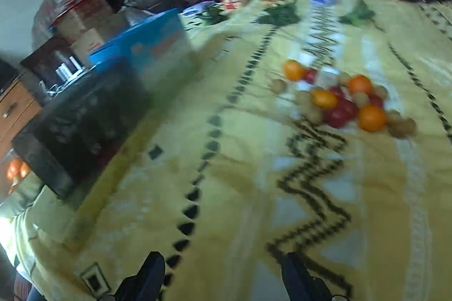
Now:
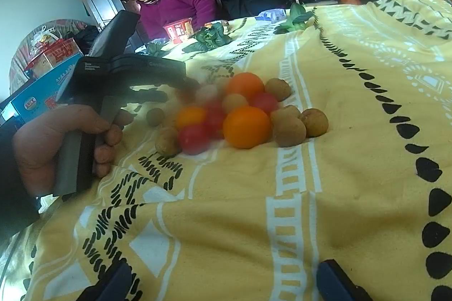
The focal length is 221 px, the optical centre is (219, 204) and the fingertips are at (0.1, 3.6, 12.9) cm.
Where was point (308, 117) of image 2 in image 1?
[407, 123]
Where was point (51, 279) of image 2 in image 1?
[272, 212]
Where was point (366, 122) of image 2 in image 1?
[435, 133]
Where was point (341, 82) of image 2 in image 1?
[416, 97]
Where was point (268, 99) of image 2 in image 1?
[378, 99]
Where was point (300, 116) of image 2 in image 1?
[403, 121]
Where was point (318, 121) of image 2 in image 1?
[411, 126]
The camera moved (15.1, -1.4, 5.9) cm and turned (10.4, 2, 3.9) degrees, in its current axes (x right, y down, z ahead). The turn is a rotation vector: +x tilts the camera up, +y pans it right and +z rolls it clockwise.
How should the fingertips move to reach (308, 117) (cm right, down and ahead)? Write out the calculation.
Match in image 1: (407, 123)
Lens distortion: too large to triangulate
Depth by eye ~ 14.0 cm
Right of the camera ~ 6.3 cm
Down from the camera ~ -6.2 cm
From the fingertips = (right, down, depth) - fingertips = (6.3, -6.2, 14.0) - (0.1, 3.6, 12.9) = (6.2, -9.8, 1.1) cm
If I closed now, would that point be between the fingertips? no
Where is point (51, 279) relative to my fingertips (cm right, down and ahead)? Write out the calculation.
Match in image 1: (272, 212)
Lens distortion: too large to triangulate
Depth by eye ~ 11.6 cm
Right of the camera ~ -11.9 cm
Down from the camera ~ 5.4 cm
From the fingertips = (right, down, depth) - fingertips = (-11.9, 5.4, 11.6) - (0.1, 3.6, 12.9) = (-12.0, 1.8, -1.3) cm
If I closed now, would that point be between the fingertips? no
